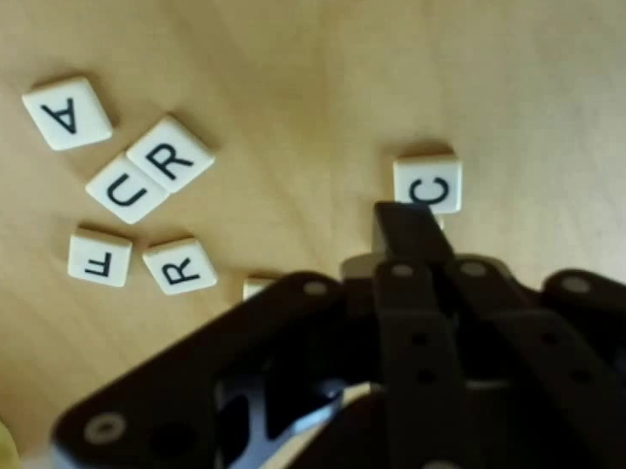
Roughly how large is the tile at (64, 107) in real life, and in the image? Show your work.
Physical span ≈ 1.9 cm
Opposite edges: (53, 84), (83, 145)
Span in pixels = √((83 - 53)² + (145 - 84)²) = 68 px
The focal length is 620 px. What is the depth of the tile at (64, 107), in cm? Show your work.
Distance = focal length · physical span / span in pixels = 620 · 1.9 / 68 = 17.3 cm
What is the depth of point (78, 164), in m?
0.18
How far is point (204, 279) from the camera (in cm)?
20.1
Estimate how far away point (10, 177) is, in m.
0.19
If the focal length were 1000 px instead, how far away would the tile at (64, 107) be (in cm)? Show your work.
Distance = focal length · physical span / span in pixels = 1000 · 1.9 / 68 = 27.9 cm
